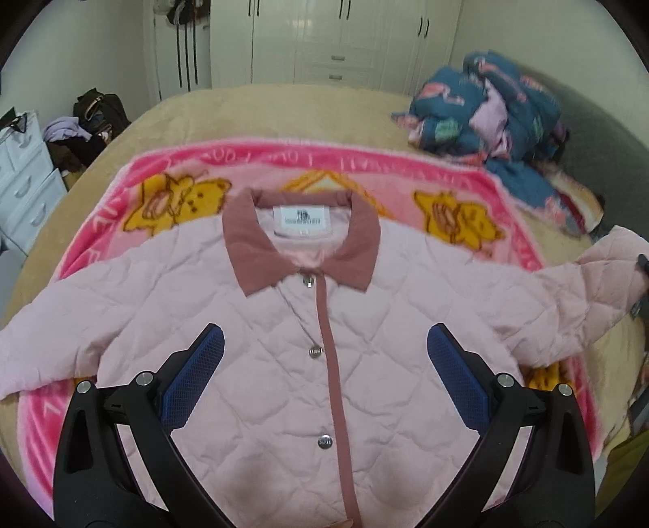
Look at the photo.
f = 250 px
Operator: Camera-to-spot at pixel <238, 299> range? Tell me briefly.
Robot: Roughly 0.290m.
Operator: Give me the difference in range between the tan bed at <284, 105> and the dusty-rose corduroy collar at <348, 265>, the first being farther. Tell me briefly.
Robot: Just about 0.568m.
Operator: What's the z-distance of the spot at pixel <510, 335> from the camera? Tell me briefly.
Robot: About 0.267m from the camera.
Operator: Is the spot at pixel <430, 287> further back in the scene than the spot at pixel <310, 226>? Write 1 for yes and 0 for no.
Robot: 0
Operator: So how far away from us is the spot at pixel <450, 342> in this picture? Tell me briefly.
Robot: Estimated at 0.091m.
